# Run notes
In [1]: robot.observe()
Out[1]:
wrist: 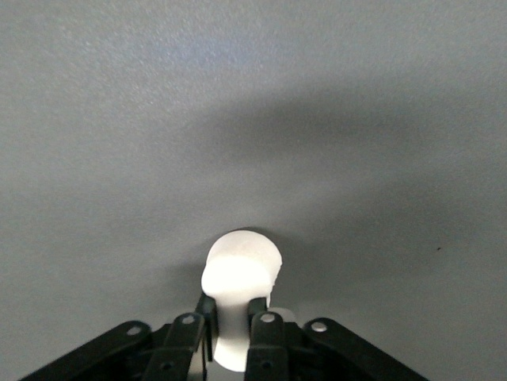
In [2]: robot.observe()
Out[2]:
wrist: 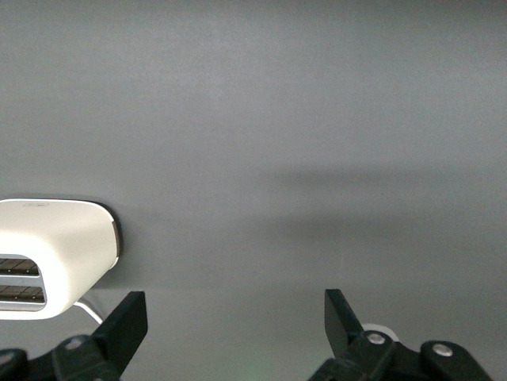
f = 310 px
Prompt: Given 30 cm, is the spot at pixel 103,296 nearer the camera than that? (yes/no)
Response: no

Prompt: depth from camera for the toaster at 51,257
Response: roughly 40.3 cm

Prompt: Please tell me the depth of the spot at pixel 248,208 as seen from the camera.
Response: roughly 53.3 cm

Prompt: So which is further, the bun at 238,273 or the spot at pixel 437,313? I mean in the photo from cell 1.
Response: the spot at pixel 437,313

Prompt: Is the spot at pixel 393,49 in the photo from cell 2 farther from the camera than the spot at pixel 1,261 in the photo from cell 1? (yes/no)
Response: yes

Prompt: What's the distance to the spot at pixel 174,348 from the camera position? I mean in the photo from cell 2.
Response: roughly 62.8 cm

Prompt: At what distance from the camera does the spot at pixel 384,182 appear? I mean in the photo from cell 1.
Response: roughly 15.4 cm

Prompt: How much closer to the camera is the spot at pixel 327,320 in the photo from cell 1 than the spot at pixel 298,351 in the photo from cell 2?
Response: 50.0 cm

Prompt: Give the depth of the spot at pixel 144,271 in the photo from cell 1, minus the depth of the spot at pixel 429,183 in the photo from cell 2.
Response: -33.3 cm

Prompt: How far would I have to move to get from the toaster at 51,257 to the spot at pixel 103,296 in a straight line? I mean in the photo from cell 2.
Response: roughly 23.2 cm

